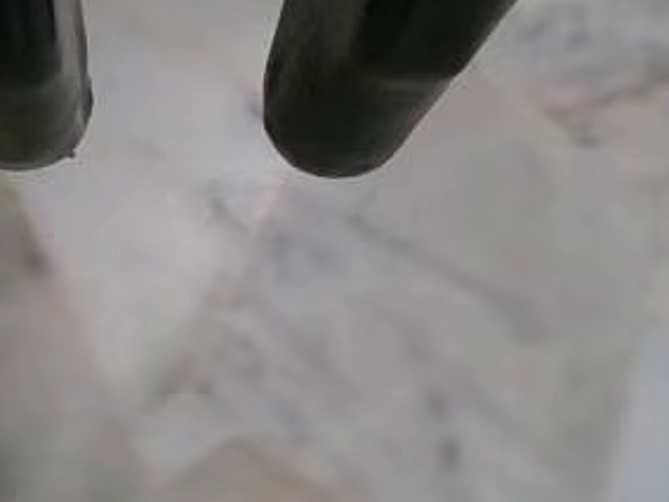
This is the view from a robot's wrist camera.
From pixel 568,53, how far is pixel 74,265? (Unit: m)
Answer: Around 0.39 m.
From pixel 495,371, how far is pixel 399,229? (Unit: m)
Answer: Around 0.13 m.
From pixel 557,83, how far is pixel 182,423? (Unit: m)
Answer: Around 0.36 m.
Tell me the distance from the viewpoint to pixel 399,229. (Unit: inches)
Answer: Around 27 in.
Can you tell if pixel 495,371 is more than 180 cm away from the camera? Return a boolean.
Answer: False
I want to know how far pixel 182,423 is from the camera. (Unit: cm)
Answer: Around 65 cm.
